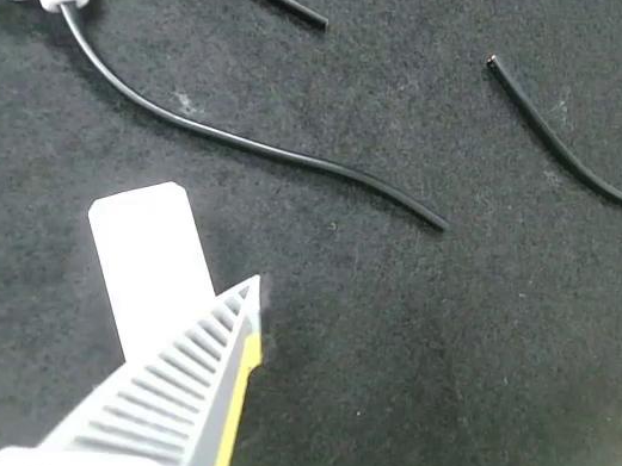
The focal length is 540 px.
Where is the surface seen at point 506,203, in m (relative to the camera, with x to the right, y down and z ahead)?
(0.069, -0.011, 0.192)

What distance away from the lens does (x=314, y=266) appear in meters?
0.161

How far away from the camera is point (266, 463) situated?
0.469 feet

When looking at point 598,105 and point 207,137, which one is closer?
point 207,137

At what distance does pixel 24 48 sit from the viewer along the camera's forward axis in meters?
0.148

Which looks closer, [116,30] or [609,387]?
[116,30]

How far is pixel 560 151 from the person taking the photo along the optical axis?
20.4cm

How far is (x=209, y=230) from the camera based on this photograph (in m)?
0.153

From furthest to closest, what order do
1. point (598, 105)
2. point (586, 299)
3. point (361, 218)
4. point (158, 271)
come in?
point (598, 105) > point (586, 299) > point (361, 218) > point (158, 271)

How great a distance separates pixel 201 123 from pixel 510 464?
0.454 ft

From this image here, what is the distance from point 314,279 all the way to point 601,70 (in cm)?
16.0

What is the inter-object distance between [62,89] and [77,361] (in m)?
0.074

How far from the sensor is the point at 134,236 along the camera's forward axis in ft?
0.471

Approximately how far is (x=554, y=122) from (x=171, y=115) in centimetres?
14.6

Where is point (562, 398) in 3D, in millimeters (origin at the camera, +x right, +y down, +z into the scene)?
(82, 54, 181)

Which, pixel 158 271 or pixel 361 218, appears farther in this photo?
pixel 361 218

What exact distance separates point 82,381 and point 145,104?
7.7 centimetres

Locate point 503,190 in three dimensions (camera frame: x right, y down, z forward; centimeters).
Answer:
(6.8, -1.5, 19.3)

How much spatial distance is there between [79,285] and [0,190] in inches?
1.26

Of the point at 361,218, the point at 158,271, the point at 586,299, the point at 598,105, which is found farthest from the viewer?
the point at 598,105

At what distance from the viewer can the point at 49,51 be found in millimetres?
150

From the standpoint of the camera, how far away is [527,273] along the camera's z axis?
0.618 feet

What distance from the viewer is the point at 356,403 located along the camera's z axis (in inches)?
6.13
